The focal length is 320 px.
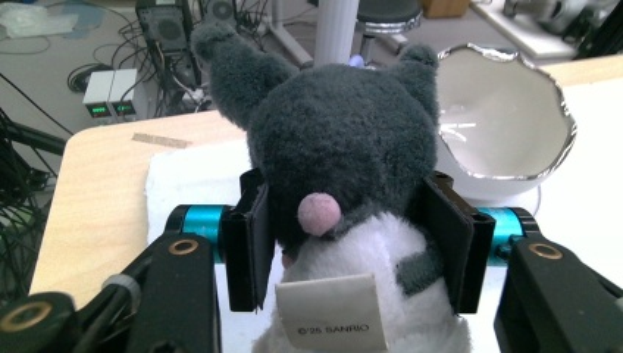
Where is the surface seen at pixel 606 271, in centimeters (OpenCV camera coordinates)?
(24.7, 7.9, 26.6)

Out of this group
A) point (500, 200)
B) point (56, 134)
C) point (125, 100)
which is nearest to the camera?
point (500, 200)

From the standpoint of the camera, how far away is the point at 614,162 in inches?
13.90

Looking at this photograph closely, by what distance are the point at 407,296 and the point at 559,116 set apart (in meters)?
0.269

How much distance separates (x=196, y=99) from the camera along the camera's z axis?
4.708ft

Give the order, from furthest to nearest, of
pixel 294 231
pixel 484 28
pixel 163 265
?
1. pixel 484 28
2. pixel 294 231
3. pixel 163 265

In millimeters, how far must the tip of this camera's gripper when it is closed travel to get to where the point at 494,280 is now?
209

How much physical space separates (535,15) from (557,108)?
2320mm

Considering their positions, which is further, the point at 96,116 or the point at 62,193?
the point at 96,116

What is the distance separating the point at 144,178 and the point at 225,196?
96 millimetres

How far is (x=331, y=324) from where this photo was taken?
0.212ft

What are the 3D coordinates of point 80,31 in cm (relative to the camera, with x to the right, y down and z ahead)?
(-130.4, -81.7, 178.0)

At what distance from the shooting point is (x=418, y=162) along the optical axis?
0.087m

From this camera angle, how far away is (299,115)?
0.265 ft

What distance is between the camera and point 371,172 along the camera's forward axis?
0.258ft

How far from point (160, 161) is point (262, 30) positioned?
175.0 cm

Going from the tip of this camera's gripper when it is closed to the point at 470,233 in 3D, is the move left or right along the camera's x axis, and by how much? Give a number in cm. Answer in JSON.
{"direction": "right", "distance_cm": 2.5}

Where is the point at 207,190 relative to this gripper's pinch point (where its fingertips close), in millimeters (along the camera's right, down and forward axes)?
(-105, 5, 180)

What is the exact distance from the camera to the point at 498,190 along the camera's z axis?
0.245 meters

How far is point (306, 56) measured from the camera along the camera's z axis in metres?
1.658

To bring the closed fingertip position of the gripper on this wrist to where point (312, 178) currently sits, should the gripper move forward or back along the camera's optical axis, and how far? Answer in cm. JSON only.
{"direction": "back", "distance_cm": 3.5}

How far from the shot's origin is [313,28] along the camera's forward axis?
1.896 meters

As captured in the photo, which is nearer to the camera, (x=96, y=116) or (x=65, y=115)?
(x=96, y=116)

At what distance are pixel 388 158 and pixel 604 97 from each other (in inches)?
21.13

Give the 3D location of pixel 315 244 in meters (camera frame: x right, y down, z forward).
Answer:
(0.001, 0.017, 0.078)

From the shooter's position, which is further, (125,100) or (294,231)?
(125,100)

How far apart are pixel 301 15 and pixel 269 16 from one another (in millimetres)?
252
